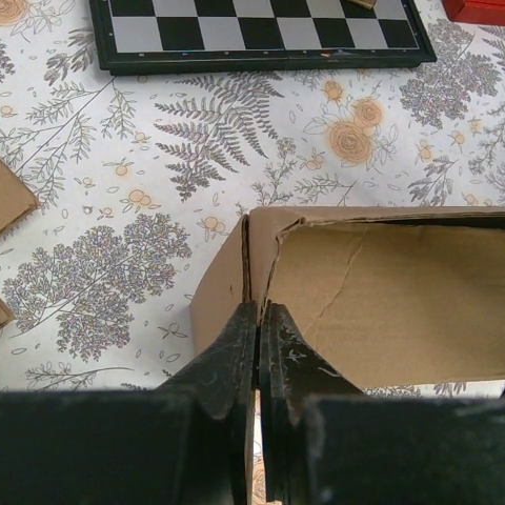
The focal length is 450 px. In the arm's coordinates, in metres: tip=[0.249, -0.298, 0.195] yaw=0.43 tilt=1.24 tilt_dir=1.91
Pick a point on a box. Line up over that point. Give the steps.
Box: at (450, 294)
Spot straight below the gripper: (201, 373)
Offset right in the image ~ 0.085 m
Offset up in the image ~ 0.017 m
Image right, in the arm's axes = (cos(yaw), sin(yaw)) = (cos(0.43), sin(0.43)) = (0.909, 0.417)
Image up, in the arm's axes = (-sin(yaw), cos(yaw)) = (-0.417, 0.909)
Move = offset right * image right + offset up * image up = 0.085 * (0.909, 0.417) + 0.017 * (-0.417, 0.909) = (0.070, 0.051) m
New position = tip + move = (0.249, -0.298) + (0.070, 0.051) = (0.319, -0.247) m
Distance to move = sqrt(0.070**2 + 0.051**2) = 0.087 m
Lined up before the move (within 0.02 m)? 0.087 >= 0.02, so no
